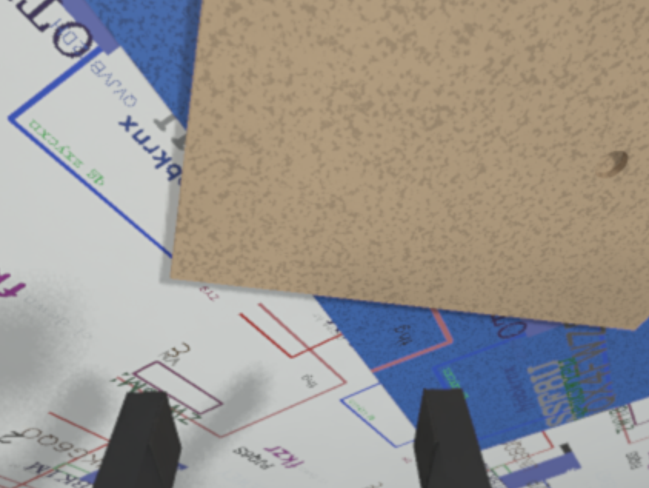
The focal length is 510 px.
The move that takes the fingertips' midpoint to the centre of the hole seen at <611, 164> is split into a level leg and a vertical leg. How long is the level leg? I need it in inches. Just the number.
4.3
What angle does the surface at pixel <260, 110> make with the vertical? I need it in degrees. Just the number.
90
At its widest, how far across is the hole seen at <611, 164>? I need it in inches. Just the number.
0.4
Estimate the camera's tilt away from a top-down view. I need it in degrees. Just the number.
42
